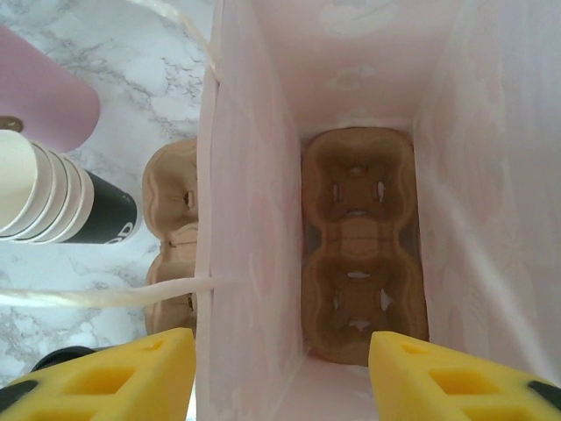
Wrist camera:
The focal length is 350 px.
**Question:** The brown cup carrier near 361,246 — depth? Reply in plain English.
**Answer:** The image puts the brown cup carrier near 361,246 at a depth of 30.8 centimeters.

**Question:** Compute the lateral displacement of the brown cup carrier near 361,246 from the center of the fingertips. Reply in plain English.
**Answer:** To be in line with the brown cup carrier near 361,246, the fingertips should slide 7.0 centimeters to the right.

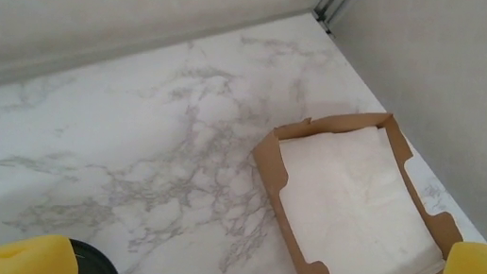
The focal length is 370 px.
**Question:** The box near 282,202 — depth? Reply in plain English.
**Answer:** The image puts the box at a depth of 40.3 centimeters.

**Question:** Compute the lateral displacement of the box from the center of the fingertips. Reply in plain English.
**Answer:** To be in line with the box, the fingertips should slide 2.2 centimeters to the right.

